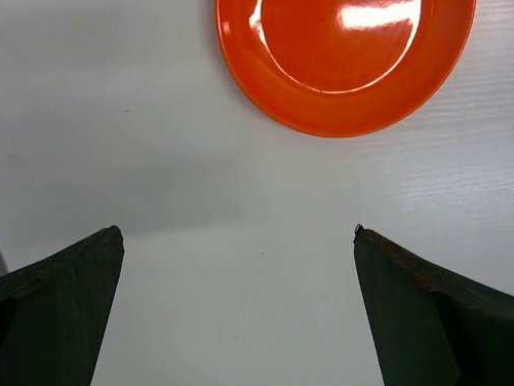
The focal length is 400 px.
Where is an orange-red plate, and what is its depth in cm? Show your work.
Location: (341, 33)
Edge pixels: (220, 38), (466, 38)
Apparent size = 466 - 220 = 246 px
Actual size ≈ 14.8 cm
Depth = focal length · actual size / apparent size = 400 · 14.8 / 246 = 24.1 cm
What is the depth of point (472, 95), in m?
0.265
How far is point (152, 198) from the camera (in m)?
0.295
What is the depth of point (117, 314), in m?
0.334
